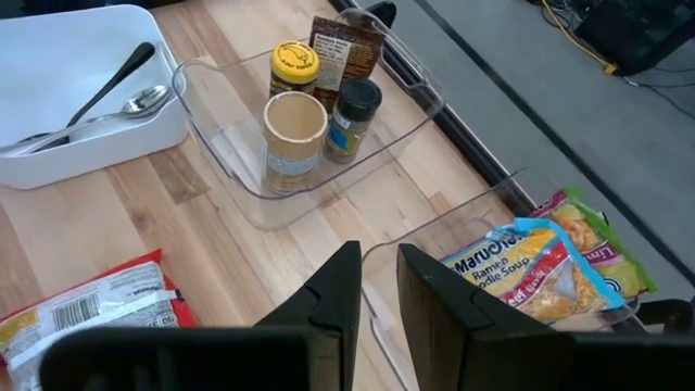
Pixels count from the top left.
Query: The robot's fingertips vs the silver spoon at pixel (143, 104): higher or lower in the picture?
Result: In the picture, the robot's fingertips appear lower than the silver spoon at pixel (143, 104).
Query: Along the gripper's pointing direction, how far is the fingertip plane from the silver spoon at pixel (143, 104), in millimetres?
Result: 296 millimetres along the approach axis.
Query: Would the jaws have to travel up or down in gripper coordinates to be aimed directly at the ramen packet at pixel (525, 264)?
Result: The gripper should go down.
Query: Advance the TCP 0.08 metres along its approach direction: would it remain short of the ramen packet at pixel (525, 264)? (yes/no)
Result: yes
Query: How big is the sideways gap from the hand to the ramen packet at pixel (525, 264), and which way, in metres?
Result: Maybe 0.159 metres right.
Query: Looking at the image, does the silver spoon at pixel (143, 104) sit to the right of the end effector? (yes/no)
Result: no
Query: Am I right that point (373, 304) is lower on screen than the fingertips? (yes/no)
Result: Yes.
